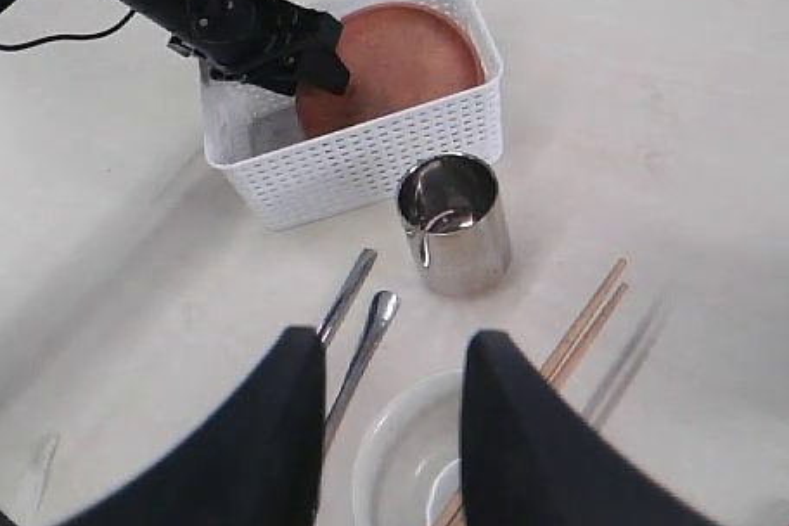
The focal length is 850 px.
- the bowl at (407, 488) forward offset from the jaw tips along the gripper's axis: 28.8 cm.
- left or right from the jaws to the bowl at (407, 488): Right.
